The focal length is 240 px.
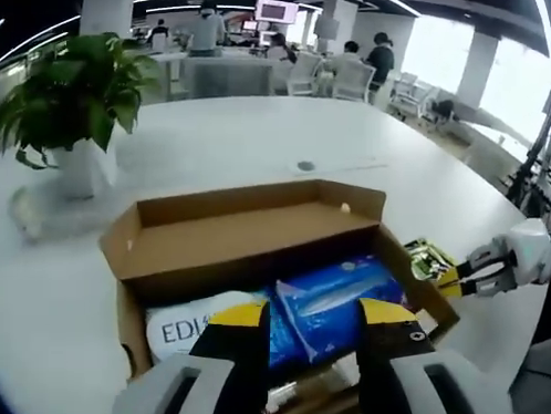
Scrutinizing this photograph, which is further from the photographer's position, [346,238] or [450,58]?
[450,58]

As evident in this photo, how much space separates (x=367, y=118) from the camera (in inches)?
35.04

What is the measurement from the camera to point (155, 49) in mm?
3505

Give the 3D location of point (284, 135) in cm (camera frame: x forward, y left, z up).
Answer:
(63.5, -2.4, 19.9)

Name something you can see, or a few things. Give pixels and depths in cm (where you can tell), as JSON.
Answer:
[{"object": "potted plant", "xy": [70, 97]}, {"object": "blue soft pack", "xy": [329, 298], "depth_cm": 21.4}, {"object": "white pack", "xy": [190, 325], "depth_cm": 17.6}, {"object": "brown shoe box", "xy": [241, 236], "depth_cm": 28.2}]

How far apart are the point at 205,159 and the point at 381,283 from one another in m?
0.426

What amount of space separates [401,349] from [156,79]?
0.527 metres

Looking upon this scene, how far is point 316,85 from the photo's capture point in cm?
273.3

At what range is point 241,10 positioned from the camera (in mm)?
4671

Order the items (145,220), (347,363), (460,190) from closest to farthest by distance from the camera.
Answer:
(347,363) → (145,220) → (460,190)

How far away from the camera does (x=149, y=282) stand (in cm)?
18.6

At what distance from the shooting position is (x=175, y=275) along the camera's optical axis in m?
0.192

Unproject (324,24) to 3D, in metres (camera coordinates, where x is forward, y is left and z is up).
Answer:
(2.831, -0.672, 2.874)

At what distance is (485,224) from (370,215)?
429 millimetres

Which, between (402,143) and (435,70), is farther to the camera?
(435,70)

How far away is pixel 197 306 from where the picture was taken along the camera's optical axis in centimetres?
19.3

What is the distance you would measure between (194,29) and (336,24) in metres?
2.365

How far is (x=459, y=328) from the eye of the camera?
0.228m
